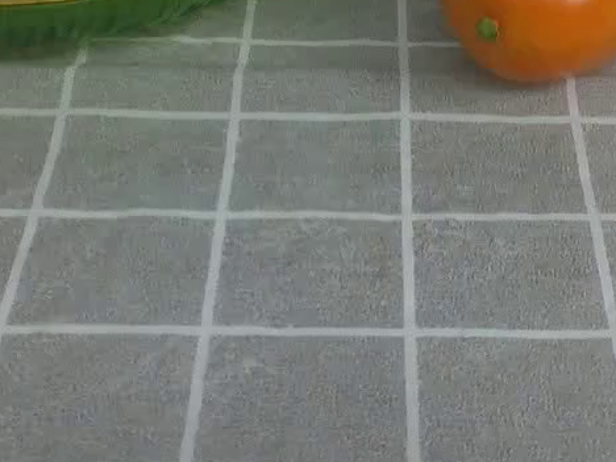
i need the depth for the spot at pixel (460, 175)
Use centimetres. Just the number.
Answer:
32.1
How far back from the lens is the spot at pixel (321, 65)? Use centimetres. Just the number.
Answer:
35.8
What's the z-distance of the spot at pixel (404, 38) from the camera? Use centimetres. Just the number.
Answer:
36.8
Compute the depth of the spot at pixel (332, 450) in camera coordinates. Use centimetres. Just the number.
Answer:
26.0
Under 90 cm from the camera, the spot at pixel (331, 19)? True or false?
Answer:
True
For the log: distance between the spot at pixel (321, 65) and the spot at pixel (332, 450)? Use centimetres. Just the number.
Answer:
13.9
